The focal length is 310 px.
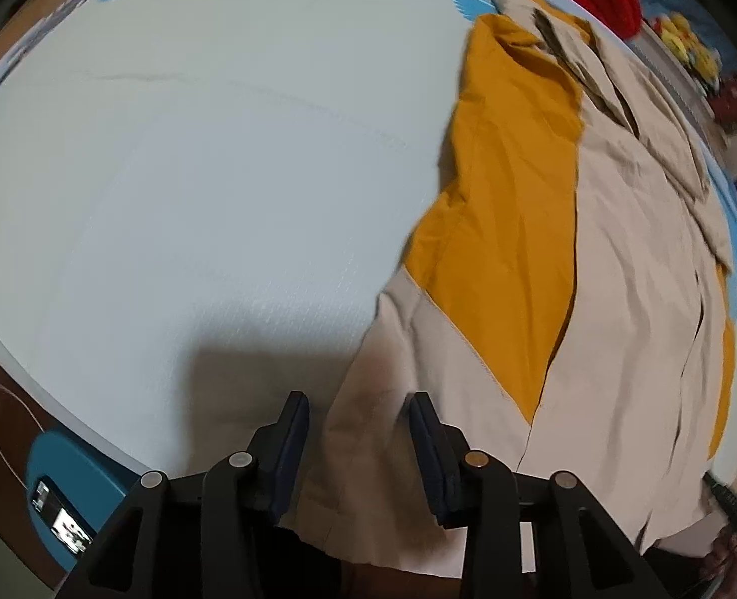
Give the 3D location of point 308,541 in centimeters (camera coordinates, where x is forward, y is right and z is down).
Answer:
(9.9, -2.5, 10.1)

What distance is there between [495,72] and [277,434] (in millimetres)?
263

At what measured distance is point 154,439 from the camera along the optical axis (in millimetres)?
103

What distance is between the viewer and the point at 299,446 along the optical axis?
90mm

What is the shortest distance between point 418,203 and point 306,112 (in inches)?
3.14

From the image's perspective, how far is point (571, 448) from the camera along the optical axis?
0.129 m

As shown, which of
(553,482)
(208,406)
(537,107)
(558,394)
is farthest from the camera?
(537,107)

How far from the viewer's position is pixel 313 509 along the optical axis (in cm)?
10.3

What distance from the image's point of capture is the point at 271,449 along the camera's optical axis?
0.249 feet

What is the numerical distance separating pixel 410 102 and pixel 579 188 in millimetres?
124

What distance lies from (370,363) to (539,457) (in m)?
0.102

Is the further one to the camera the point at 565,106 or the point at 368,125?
the point at 565,106

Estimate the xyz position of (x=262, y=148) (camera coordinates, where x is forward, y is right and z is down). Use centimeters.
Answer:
(13.6, -5.2, -7.7)

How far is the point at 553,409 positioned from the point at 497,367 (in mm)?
48

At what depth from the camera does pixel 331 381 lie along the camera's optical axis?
0.123 meters

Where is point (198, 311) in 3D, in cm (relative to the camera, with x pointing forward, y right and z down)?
(11.7, -7.2, 0.4)

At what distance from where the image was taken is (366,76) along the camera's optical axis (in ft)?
0.517

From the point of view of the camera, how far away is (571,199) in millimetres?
160

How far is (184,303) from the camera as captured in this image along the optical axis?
116 mm

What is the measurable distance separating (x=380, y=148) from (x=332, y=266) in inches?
2.73

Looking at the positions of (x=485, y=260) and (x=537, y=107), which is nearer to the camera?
(x=485, y=260)

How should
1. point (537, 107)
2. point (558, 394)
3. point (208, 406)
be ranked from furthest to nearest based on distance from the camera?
1. point (537, 107)
2. point (558, 394)
3. point (208, 406)

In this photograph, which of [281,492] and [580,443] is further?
[580,443]
